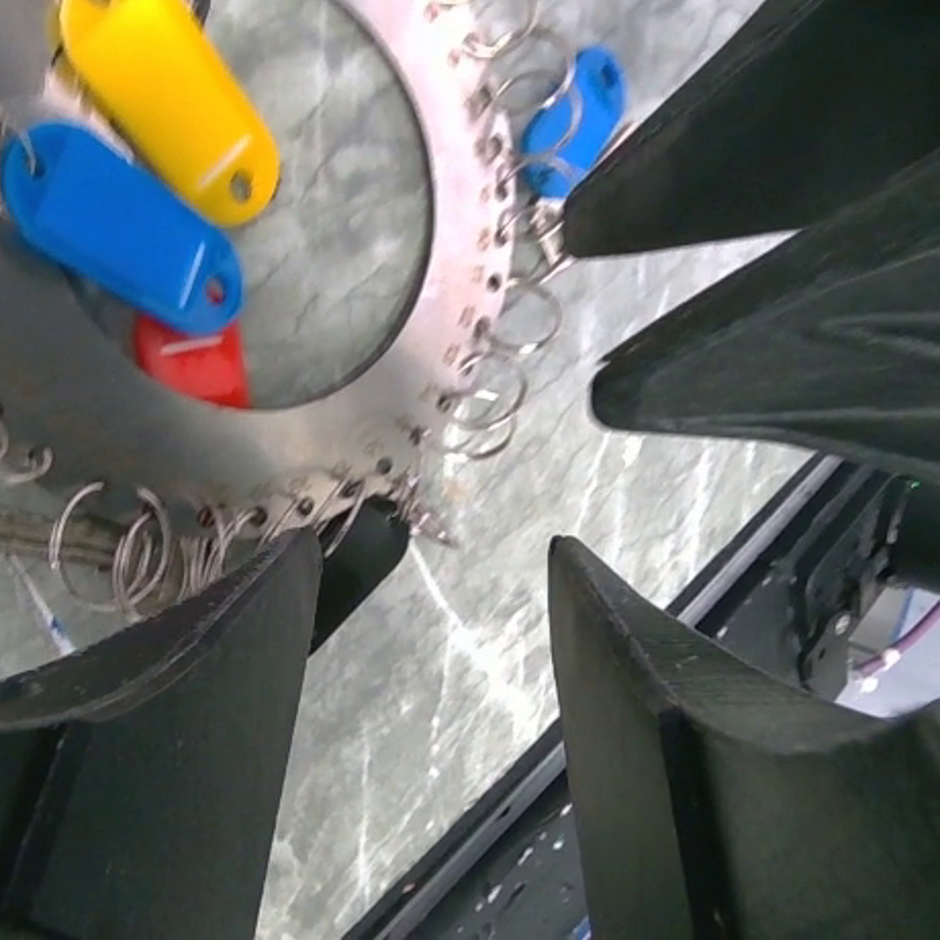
Q1. If arms enter from the left and right edges of the photo and the nearer arm always does the grasp, should the right arm take the yellow tag located at (139, 50)?
A1. No.

Q2. Would it be wrong to say the blue tag located at (84, 205) is in the right half of the picture?
A2. Yes.

Q3. If someone said the camera shows the red tag located at (203, 368) on the gripper's right, would you agree or disagree?
A3. Disagree.

Q4. Pick the item nearer the photo's left edge: the silver key located at (7, 532) or the red tag located at (203, 368)?
A4. The silver key.

